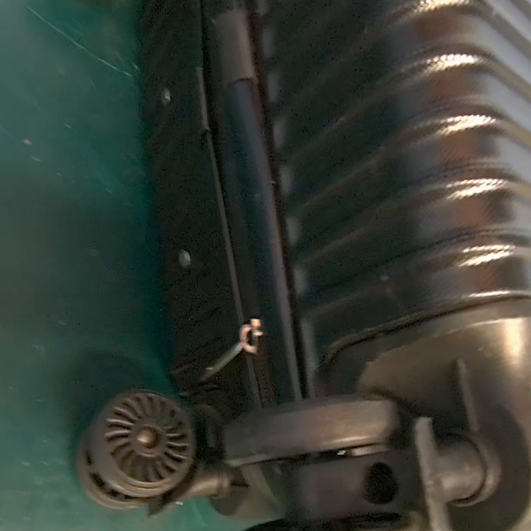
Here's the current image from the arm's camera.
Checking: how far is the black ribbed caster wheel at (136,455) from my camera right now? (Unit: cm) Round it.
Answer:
The depth is 22cm.
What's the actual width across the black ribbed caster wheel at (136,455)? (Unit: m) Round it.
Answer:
0.06m, roughly.
